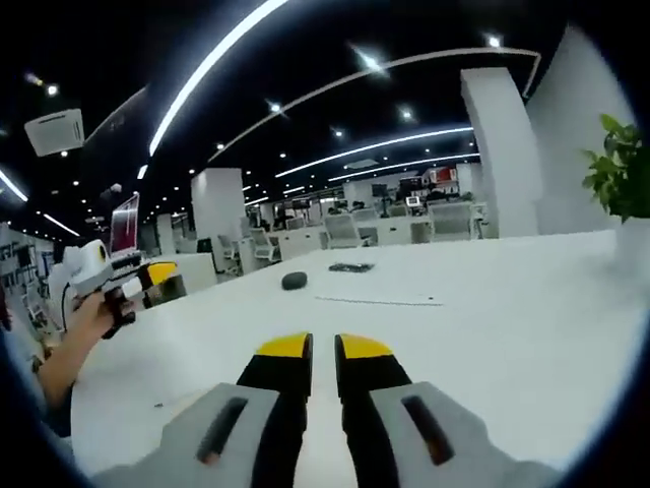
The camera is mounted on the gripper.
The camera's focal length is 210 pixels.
Q: does the camera sit more than 6 feet from pixel [439, 114]
A: yes
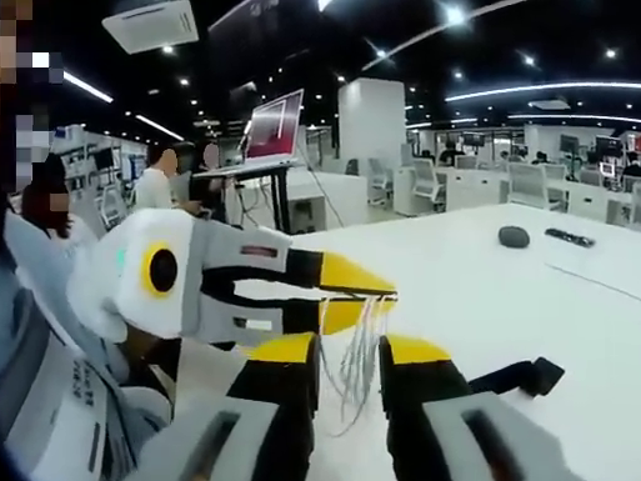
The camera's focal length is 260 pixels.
Q: does the camera sit more than 1 foot from pixel [382, 228]
A: yes
